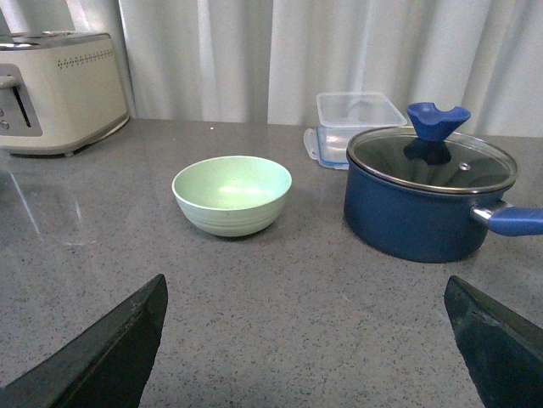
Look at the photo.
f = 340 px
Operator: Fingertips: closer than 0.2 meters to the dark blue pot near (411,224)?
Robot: Nope
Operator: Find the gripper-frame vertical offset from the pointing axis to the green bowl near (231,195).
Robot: The gripper's vertical error to the green bowl near (231,195), expressed in its own frame, is 0.135 meters down.
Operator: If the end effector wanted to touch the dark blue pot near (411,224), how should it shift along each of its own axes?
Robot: Go 0.125 meters to the right, 0.106 meters down and 0.196 meters forward.
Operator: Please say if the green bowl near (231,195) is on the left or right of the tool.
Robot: left
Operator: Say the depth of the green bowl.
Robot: It's about 0.435 meters away.
